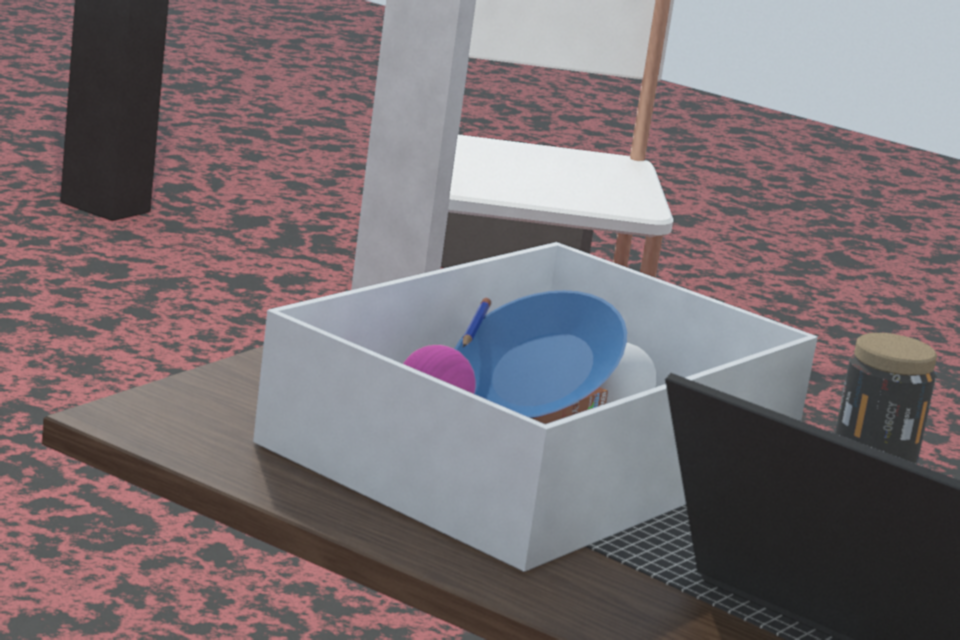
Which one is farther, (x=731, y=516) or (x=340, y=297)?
(x=340, y=297)

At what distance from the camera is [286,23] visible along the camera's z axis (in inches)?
272.32

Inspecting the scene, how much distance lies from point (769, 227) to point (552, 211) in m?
1.914

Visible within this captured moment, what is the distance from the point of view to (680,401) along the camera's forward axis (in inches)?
61.51

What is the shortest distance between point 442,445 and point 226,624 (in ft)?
4.511

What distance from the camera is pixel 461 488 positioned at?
5.571 ft

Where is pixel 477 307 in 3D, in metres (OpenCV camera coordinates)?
(-0.002, -0.012, 2.026)

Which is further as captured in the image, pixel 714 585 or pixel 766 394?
pixel 766 394

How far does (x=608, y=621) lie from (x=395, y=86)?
187.4 cm

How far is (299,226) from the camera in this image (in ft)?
15.857

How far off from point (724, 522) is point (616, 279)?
476 mm

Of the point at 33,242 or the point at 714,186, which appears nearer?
the point at 33,242

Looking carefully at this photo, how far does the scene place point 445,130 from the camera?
3346mm

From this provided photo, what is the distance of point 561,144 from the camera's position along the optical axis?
19.297 ft

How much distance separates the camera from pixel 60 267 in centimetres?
434.6

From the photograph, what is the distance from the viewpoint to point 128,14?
178.41 inches

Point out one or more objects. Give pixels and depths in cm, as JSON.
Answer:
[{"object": "pencil", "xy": [476, 321], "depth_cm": 193.3}, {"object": "plate", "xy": [545, 350], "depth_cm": 192.7}]

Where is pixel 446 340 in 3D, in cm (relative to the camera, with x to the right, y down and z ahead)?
(-3.1, 1.9, 200.4)
